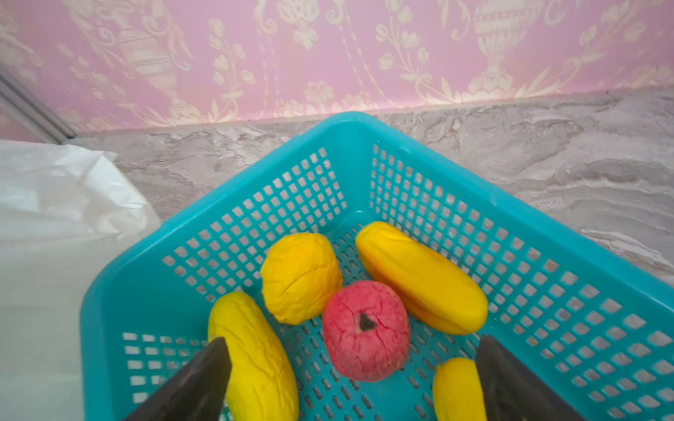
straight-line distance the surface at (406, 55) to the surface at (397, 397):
16.3 inches.
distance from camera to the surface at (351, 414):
8.5 inches.
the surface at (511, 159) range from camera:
13.1 inches.
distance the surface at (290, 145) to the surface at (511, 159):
11.1 inches.
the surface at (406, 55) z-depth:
15.8 inches.
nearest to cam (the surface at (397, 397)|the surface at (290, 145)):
The surface at (397, 397).
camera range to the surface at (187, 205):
16.0 inches.
